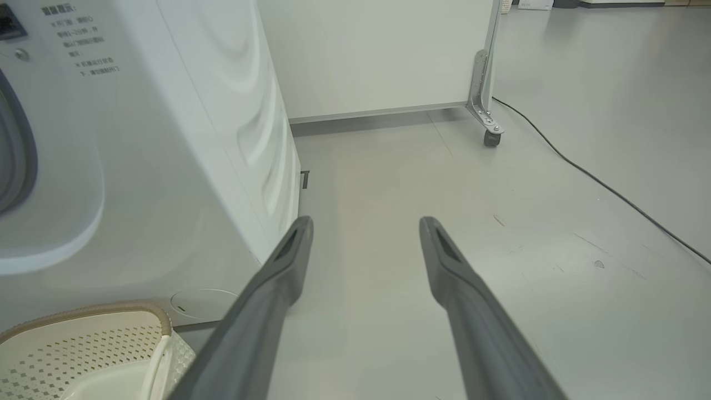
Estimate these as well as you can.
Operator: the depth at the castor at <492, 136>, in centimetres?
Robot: roughly 77.4 centimeters
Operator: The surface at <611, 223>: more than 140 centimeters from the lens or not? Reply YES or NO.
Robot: NO
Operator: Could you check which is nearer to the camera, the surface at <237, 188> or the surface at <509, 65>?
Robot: the surface at <237, 188>
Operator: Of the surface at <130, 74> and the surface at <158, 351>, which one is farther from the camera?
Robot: the surface at <158, 351>
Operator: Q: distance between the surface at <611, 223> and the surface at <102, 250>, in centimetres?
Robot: roughly 90.0 centimeters
